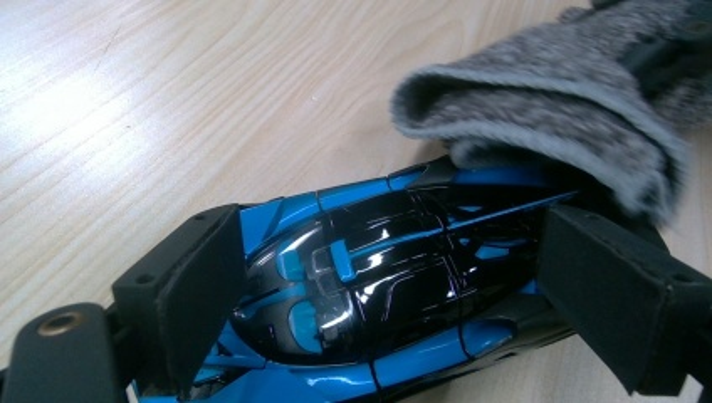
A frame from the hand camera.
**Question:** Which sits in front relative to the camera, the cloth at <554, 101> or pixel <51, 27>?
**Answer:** the cloth at <554, 101>

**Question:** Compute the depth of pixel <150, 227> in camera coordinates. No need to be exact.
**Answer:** 141 mm

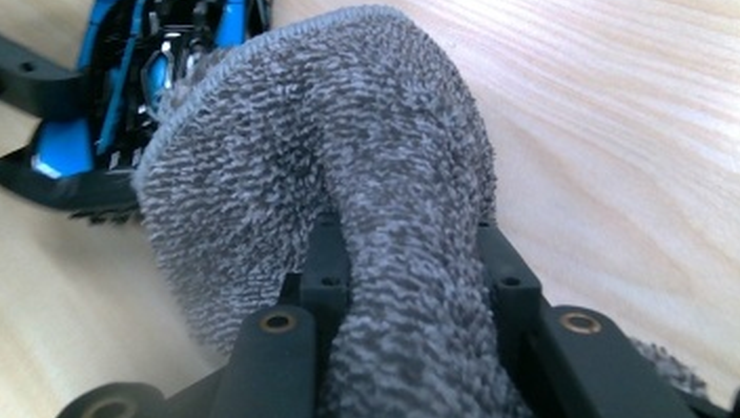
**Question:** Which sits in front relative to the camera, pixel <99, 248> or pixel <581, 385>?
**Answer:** pixel <581, 385>

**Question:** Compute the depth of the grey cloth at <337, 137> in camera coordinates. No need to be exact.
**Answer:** 87 mm

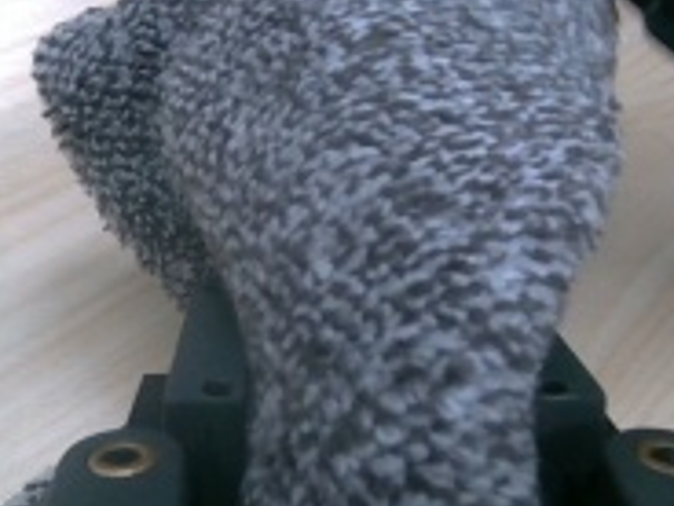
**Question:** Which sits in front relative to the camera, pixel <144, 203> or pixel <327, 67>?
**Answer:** pixel <327, 67>

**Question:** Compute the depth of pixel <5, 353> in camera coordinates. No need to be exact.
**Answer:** 135 mm

